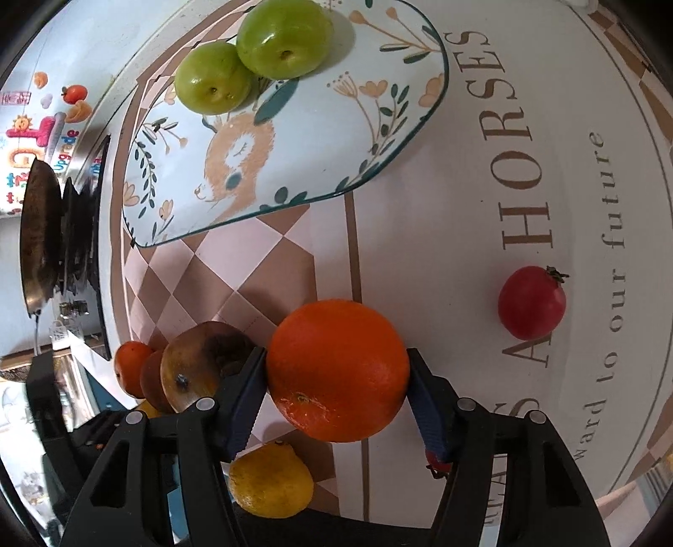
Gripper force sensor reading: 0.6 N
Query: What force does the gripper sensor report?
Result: 0.6 N
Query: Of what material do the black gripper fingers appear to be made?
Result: Black plastic, apparently
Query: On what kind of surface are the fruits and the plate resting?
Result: They are resting on a pale surface decorated with printed lettering and a brown and pink diamond pattern.
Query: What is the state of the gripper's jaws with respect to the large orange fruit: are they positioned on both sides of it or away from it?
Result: Positioned on both sides of it
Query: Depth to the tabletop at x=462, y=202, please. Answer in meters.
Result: 0.106
